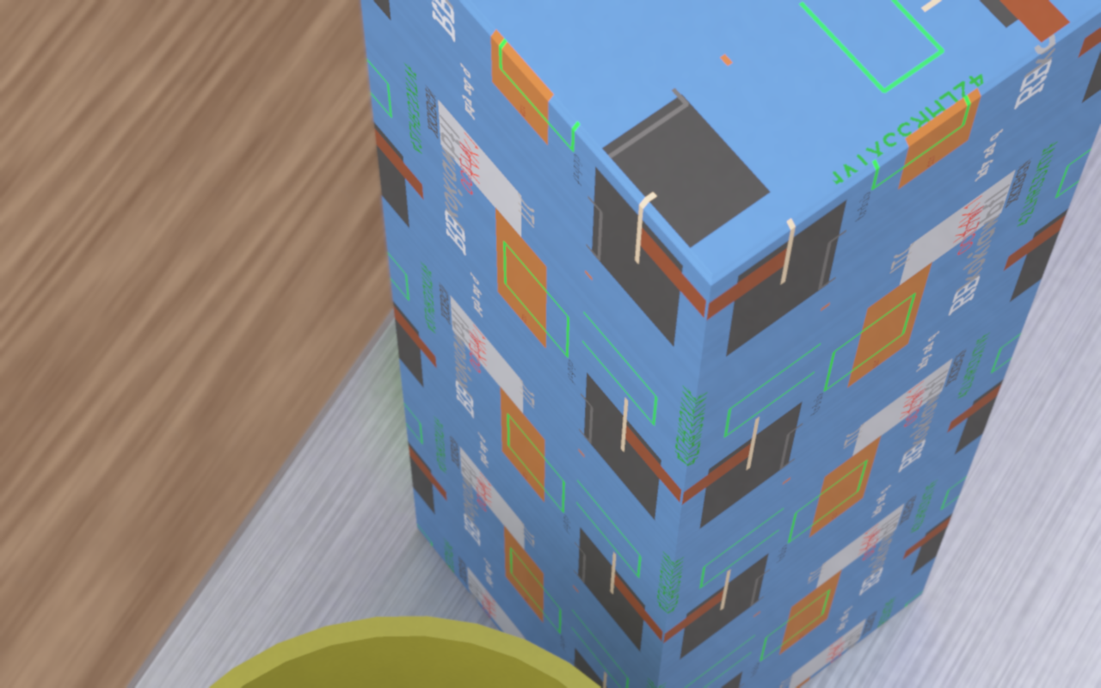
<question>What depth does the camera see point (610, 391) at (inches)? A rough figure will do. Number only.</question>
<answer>14</answer>
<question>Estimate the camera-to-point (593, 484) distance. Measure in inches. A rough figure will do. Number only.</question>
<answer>15</answer>
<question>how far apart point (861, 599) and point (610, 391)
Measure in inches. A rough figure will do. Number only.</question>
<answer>5</answer>
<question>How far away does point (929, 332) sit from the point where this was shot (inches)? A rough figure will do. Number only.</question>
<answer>15</answer>
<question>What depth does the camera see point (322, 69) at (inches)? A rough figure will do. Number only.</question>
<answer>60</answer>
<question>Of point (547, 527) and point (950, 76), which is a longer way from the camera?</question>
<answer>point (547, 527)</answer>
